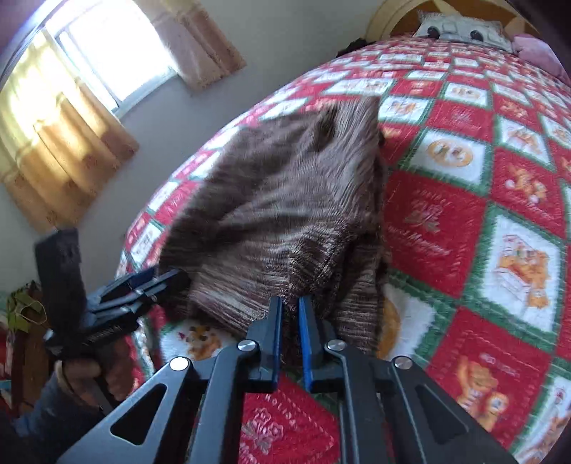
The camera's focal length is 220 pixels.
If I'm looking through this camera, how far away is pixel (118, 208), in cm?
95.7

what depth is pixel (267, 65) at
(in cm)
114.4

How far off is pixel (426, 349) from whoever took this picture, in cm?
9.2

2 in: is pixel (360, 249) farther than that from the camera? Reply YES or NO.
YES

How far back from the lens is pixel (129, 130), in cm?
84.6

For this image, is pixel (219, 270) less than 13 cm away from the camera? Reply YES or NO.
NO

